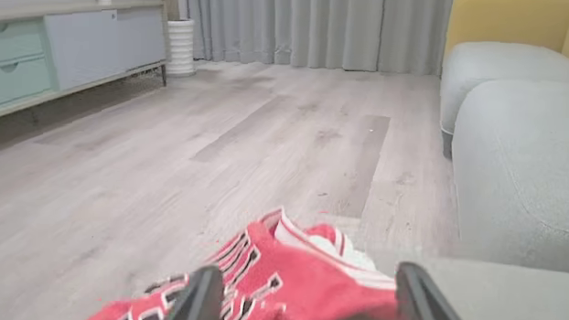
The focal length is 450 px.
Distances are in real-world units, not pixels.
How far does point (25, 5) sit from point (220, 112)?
1.118 m

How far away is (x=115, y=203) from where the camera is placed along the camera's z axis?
1451 mm

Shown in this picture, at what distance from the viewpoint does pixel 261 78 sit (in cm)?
348.3

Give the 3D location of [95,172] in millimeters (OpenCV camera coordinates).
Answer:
(-695, 49, 1693)

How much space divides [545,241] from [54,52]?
85.45 inches

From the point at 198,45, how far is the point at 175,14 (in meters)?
0.783

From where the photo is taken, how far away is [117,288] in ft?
3.355

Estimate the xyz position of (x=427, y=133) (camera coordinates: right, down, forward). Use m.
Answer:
(0.695, -0.125, 2.194)

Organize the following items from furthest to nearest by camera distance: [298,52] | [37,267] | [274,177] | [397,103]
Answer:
[298,52]
[397,103]
[274,177]
[37,267]

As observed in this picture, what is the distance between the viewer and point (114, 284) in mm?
1039

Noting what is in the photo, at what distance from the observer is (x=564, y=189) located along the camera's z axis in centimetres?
68.4

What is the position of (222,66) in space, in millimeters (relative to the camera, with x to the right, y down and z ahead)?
(-506, -759, 3915)

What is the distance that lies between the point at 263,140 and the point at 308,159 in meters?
0.310

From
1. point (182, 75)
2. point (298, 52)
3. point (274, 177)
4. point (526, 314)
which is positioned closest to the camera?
point (526, 314)

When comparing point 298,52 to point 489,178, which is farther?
point 298,52

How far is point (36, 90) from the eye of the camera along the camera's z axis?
6.833 feet

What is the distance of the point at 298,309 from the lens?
31.2 cm

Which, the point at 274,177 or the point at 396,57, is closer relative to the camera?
the point at 274,177

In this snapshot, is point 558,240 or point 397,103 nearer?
point 558,240

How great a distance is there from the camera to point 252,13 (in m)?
4.011

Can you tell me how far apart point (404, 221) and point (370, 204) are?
0.478 feet

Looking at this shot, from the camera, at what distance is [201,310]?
0.280ft

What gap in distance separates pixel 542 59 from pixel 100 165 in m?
1.965
